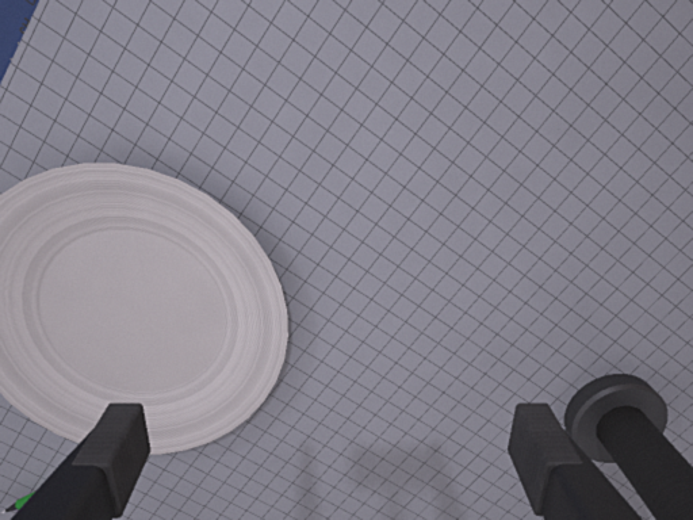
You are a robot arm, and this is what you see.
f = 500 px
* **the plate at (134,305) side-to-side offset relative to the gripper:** 17.0 cm left
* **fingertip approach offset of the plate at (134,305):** 27.9 cm
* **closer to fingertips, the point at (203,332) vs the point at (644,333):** the point at (203,332)
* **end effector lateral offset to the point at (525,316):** 16.9 cm right
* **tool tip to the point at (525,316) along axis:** 28.5 cm
